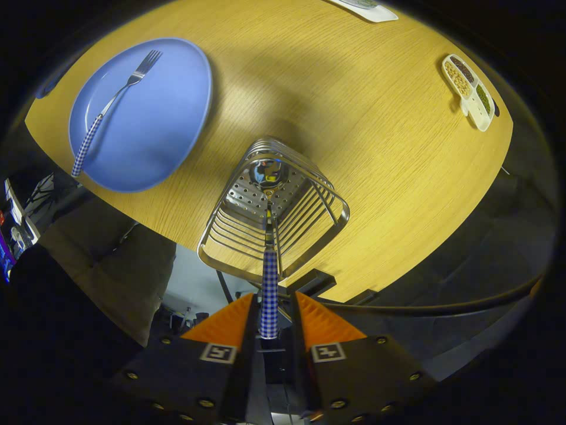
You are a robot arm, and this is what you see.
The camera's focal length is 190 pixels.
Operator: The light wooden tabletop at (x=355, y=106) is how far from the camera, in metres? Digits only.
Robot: 0.164
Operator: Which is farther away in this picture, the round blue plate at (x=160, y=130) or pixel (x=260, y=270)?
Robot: pixel (x=260, y=270)
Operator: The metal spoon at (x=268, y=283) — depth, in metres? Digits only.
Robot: 0.141
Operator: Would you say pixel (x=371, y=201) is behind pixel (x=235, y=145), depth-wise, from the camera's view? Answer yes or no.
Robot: Yes.
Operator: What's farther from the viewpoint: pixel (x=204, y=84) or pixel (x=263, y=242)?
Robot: pixel (x=263, y=242)
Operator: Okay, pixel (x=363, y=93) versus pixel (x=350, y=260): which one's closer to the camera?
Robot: pixel (x=363, y=93)
